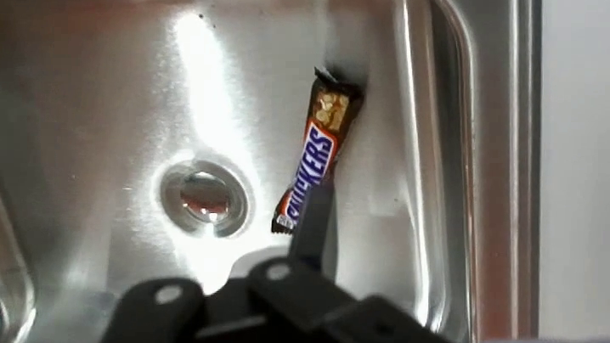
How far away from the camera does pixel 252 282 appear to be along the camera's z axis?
0.383 ft

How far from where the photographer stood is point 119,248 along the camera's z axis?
50.3 centimetres

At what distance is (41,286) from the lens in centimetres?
53.6

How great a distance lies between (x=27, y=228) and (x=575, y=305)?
40.5 cm

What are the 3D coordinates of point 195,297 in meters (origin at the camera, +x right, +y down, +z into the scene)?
(-0.018, 0.022, 0.112)

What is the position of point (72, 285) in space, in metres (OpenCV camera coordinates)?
(-0.182, 0.090, 0.530)

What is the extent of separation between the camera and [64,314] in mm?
539

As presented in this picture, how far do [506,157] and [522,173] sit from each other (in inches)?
0.50

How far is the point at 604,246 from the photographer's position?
299mm

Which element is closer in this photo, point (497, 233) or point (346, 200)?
point (497, 233)

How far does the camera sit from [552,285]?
0.316 metres

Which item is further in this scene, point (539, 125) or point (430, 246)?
point (430, 246)

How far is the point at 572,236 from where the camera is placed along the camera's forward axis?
0.990 feet

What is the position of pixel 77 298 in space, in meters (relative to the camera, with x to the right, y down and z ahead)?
(-0.180, 0.101, 0.533)

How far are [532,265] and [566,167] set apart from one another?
5.6 centimetres

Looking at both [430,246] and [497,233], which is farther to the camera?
[430,246]

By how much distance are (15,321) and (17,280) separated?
3.6cm

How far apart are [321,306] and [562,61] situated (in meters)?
0.212

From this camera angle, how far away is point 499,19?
0.826 feet

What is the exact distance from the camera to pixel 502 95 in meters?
0.268

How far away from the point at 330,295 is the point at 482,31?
0.183m
